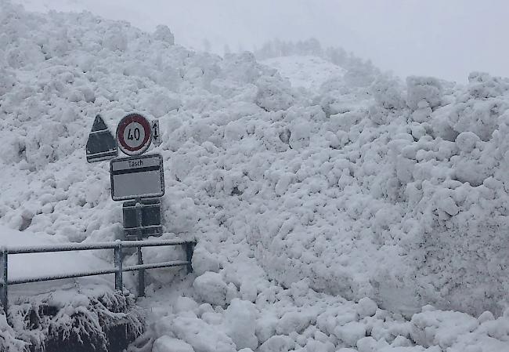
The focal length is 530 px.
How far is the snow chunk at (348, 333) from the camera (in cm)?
556.6
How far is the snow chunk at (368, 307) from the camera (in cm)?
581.6
